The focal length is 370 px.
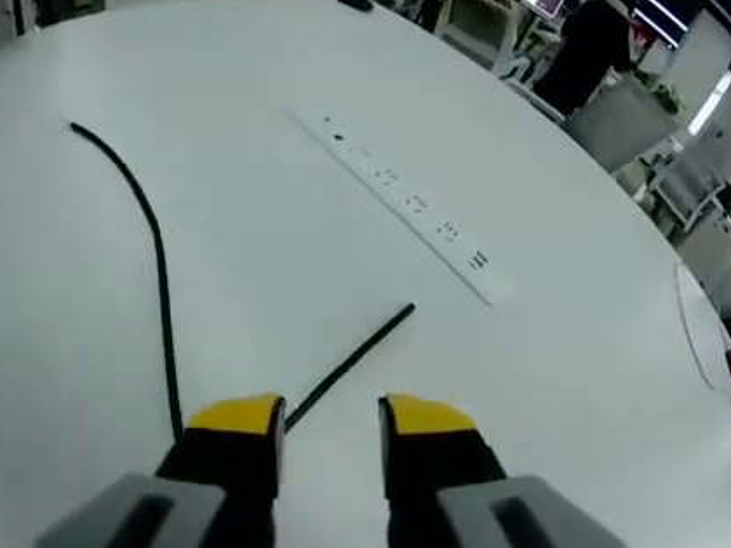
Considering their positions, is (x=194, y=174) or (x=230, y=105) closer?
(x=194, y=174)

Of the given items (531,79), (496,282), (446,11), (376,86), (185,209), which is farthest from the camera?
(531,79)

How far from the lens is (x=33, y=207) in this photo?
0.685ft

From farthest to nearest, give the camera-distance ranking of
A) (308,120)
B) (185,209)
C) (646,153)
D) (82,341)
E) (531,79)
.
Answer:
1. (531,79)
2. (646,153)
3. (308,120)
4. (185,209)
5. (82,341)

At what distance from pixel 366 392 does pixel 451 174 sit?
0.933ft

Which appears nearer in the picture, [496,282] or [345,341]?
[345,341]

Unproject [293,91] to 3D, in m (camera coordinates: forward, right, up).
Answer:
(0.409, -0.088, 0.226)

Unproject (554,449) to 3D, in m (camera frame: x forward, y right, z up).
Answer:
(0.261, 0.164, -0.154)

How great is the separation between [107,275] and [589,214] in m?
0.629

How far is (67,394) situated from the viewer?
16.3 cm

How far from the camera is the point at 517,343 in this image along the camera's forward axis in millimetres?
311

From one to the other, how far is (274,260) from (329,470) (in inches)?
6.20

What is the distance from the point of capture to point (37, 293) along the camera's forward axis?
0.598 ft

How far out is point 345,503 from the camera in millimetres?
195

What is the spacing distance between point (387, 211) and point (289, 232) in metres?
0.101

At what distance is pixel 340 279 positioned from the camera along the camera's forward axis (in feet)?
0.932

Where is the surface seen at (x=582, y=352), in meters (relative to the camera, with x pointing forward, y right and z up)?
(0.334, 0.229, -0.087)

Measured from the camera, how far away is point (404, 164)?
1.302 feet

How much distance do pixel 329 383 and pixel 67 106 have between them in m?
0.396

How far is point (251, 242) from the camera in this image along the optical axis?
0.274 m

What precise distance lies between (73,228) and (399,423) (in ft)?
0.902

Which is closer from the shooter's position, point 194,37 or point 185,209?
point 185,209

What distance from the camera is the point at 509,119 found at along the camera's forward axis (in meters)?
0.605
